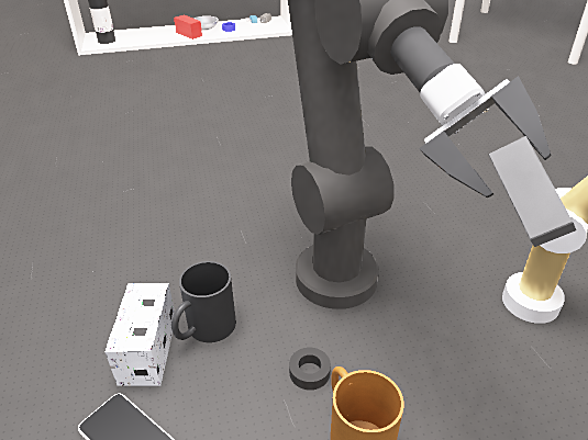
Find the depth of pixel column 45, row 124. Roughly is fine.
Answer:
135 cm, roughly.
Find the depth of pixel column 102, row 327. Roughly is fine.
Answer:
82 cm, roughly.
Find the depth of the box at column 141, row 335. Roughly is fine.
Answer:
71 cm, roughly.
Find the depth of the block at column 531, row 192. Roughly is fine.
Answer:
44 cm, roughly.
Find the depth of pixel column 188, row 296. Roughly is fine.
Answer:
74 cm, roughly.
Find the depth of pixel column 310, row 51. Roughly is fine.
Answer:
67 cm, roughly.
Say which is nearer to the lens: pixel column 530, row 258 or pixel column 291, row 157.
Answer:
Pretty sure it's pixel column 530, row 258.
